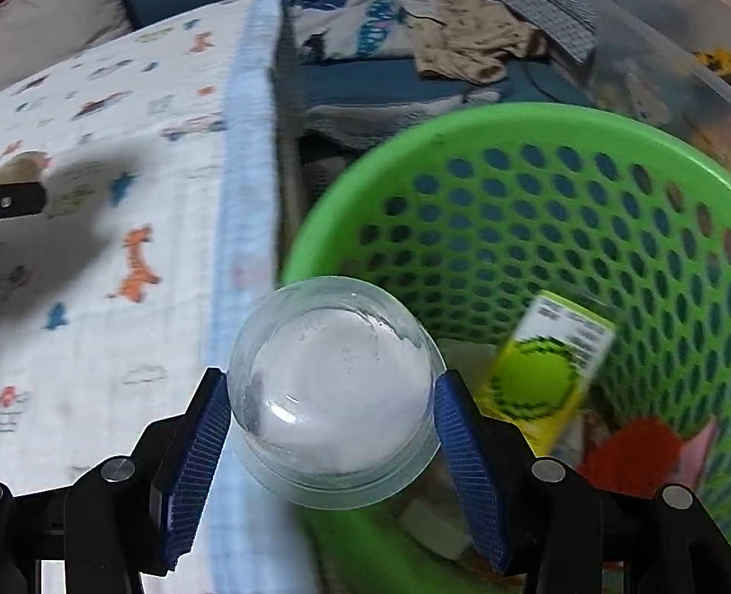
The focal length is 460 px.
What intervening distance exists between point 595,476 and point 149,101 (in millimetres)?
406

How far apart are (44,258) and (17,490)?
0.464ft

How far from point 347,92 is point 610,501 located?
89.8cm

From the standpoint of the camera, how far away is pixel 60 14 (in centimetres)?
80.7

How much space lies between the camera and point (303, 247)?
192mm

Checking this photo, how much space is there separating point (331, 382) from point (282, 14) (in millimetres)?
425

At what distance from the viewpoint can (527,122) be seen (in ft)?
0.770

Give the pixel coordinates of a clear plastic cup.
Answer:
[330, 389]

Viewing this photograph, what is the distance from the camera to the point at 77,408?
170mm

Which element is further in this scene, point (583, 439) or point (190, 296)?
point (583, 439)

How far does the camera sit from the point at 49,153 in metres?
0.302

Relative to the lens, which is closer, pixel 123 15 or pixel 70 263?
pixel 70 263

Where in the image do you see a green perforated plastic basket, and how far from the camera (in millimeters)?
(666, 196), 231 millimeters

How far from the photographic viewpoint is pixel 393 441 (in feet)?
0.424

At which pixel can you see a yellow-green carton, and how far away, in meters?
[546,370], 0.231 meters

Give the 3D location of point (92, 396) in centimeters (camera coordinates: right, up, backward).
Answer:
(-11.7, -4.5, -17.4)

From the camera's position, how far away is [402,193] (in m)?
0.232

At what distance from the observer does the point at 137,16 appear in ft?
3.174

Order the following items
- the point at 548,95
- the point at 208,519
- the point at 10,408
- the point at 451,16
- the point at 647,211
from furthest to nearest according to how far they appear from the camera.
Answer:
the point at 451,16
the point at 548,95
the point at 647,211
the point at 10,408
the point at 208,519

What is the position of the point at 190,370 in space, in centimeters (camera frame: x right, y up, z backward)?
(-7.0, -3.1, -17.8)
